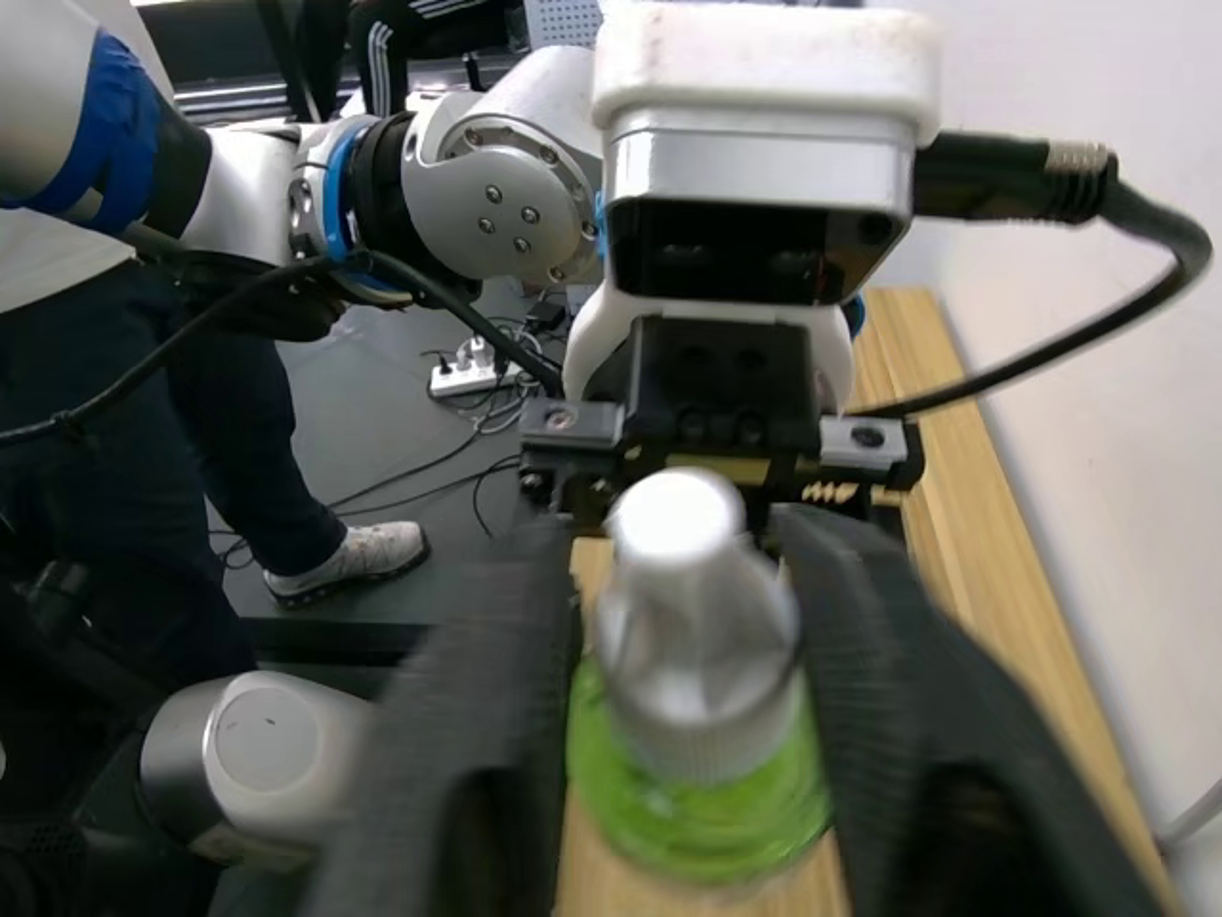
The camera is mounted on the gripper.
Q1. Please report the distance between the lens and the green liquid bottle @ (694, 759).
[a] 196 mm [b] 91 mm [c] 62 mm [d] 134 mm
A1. b

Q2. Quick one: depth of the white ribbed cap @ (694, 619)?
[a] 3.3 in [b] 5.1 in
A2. a

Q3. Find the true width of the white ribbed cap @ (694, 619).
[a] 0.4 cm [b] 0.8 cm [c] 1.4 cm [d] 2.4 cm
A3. d

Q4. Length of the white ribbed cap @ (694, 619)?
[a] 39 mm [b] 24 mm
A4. a

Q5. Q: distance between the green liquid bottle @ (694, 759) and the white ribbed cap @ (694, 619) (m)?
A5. 0.021 m

